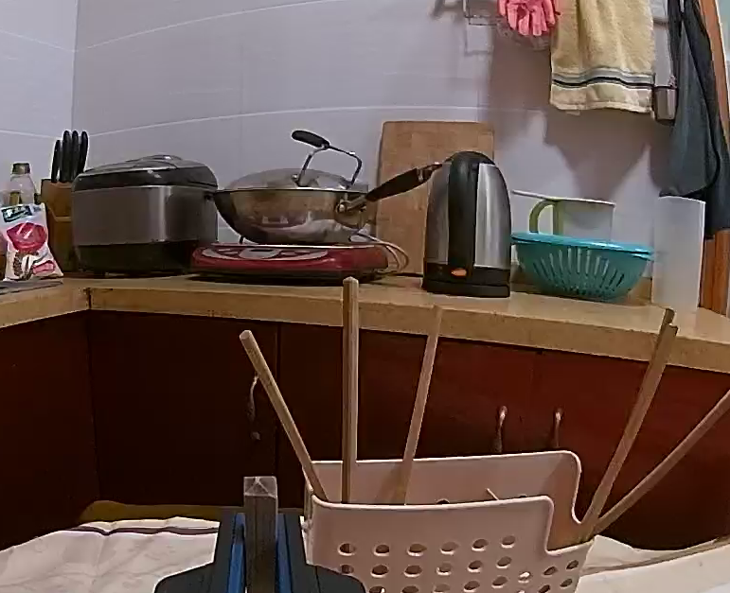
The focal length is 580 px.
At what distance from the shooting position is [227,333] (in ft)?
2.788

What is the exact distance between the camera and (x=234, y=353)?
85.1 cm

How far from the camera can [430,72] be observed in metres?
1.295

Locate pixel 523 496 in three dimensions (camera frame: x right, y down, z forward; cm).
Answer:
(11.1, 13.0, 37.0)

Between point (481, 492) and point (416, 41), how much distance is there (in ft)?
3.889

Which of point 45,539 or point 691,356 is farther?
point 691,356

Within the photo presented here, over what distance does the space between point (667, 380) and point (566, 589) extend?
1.493 feet

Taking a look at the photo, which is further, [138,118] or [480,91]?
[138,118]

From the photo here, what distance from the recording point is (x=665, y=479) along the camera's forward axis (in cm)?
70.1

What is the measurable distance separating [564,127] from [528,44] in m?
0.205

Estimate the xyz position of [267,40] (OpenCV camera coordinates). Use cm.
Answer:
(-22.3, -66.5, 138.8)

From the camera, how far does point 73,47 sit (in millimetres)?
1534

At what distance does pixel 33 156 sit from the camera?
1.418 metres

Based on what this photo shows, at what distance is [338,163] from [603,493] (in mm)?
793

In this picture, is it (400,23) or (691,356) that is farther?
(400,23)

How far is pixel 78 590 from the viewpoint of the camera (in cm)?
39.6

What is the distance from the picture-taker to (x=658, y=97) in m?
1.102

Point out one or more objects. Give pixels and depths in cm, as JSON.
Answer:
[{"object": "wok", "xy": [299, 209], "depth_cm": 101.7}, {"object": "kettle", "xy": [470, 223], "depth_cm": 89.2}, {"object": "teal colander", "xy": [583, 261], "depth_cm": 97.8}, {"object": "pink perforated utensil basket", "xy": [451, 559], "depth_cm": 29.5}, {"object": "rice cooker", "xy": [143, 214], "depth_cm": 103.5}]
